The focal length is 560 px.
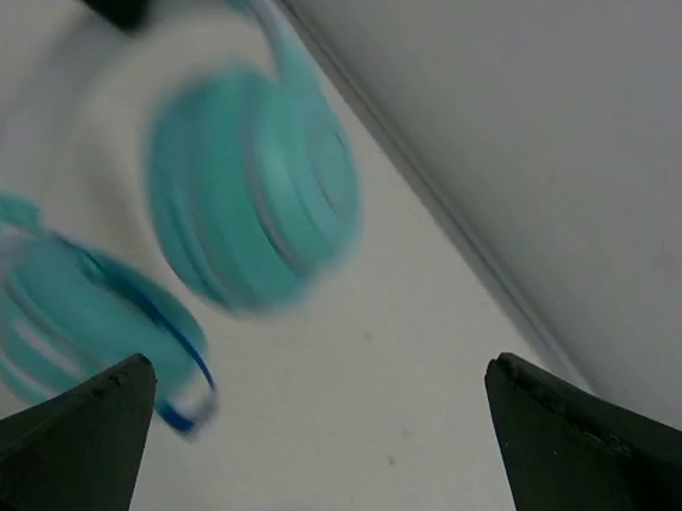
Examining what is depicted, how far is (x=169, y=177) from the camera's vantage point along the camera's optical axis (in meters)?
0.186

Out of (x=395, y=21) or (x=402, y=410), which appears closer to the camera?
(x=402, y=410)

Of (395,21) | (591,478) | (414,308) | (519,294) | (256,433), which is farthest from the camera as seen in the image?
(395,21)

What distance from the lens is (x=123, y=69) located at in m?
0.541

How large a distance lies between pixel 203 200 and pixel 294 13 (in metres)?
0.652

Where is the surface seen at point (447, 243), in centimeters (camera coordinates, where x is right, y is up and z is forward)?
(11.1, 1.2, 57.9)

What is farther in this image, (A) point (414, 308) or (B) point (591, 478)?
(A) point (414, 308)

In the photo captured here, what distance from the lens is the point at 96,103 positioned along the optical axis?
0.506m

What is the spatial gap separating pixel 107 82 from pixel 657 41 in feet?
1.594

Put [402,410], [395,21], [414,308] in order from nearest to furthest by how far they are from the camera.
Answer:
[402,410] → [414,308] → [395,21]

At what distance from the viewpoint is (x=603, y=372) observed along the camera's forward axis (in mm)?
576

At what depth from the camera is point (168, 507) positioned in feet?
1.130

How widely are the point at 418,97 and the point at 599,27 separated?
21.8 centimetres

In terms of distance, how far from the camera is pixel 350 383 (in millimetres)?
444

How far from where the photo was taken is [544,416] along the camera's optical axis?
111 millimetres

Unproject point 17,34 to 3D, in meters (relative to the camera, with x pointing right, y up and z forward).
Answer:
(-0.304, 0.208, 0.517)

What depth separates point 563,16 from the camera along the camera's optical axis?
518 millimetres

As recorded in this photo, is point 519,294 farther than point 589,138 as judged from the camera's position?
Yes

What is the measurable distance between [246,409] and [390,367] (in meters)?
0.131

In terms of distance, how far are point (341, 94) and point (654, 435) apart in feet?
2.068

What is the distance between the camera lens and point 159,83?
548 mm

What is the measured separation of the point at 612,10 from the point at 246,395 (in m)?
0.444

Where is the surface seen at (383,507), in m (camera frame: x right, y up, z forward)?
(0.031, -0.185, 0.397)
